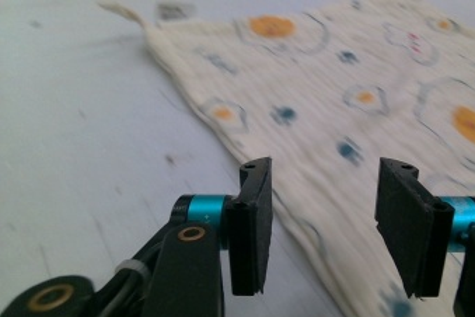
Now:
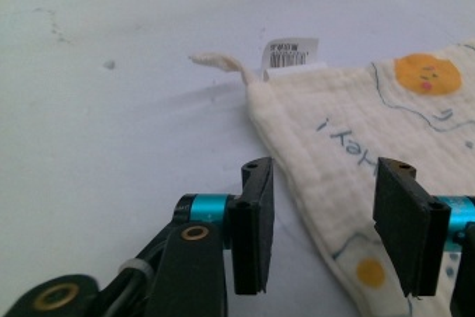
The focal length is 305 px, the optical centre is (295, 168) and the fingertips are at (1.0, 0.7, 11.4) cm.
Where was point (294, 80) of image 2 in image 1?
[179, 28]
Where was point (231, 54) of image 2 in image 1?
[130, 7]
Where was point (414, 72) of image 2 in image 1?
[263, 25]
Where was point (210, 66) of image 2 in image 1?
[115, 12]
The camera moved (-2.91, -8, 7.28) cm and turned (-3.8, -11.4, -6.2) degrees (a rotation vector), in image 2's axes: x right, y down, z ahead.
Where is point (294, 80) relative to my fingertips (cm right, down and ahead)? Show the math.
In image 1: (179, 28)
Lens distortion: small
Corrected for the turn = (179, 28) rotated by (3.8, 11.4, 6.2) degrees = (258, 2)
Disparity in y = 2 - 80 = -78 px
Pixels from centre = 2 - 168 = -166 px
Depth = (focal length * move down - pixels from centre * move ahead) / disparity = (305 * (-8) - (-166) * 7.28) / (-78) = (-2440 - (-1208.48)) / (-78) = -1231.52 / (-78) = 15.8 cm
Right of the camera = (x - centre x) * depth / focal length = (294 - 295) * 15.8 / 305 = -0.1 cm
Down from the camera = (y - centre y) * depth / focal length = (80 - 168) * 15.8 / 305 = -4.6 cm
Offset = (right, down, depth) - fingertips = (-0.1, -4.6, 15.8) - (1.0, 0.7, 11.4) = (-1.1, -5.3, 4.4) cm
Is that point where the fingertips would close? no
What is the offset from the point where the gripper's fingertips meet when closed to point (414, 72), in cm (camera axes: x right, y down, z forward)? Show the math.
In image 1: (263, 25)
Lens distortion: small
Corrected for the turn = (263, 25) rotated by (3.8, 11.4, 6.2) degrees = (341, -1)
Disparity in x = 341 - 414 = -73 px
Pixels from centre = 341 - 295 = 46 px
Depth = (focal length * move right - pixels from centre * move ahead) / disparity = (305 * (-2.91) - 46 * 7.28) / (-73) = (-887.55 - 334.88) / (-73) = -1222.43 / (-73) = 16.7 cm
Right of the camera = (x - centre x) * depth / focal length = (414 - 295) * 16.7 / 305 = 6.5 cm
Down from the camera = (y - centre y) * depth / focal length = (72 - 168) * 16.7 / 305 = -5.3 cm
Offset = (right, down, depth) - fingertips = (6.5, -5.3, 16.7) - (1.0, 0.7, 11.4) = (5.5, -6.0, 5.3) cm
Is that point where the fingertips would close? no
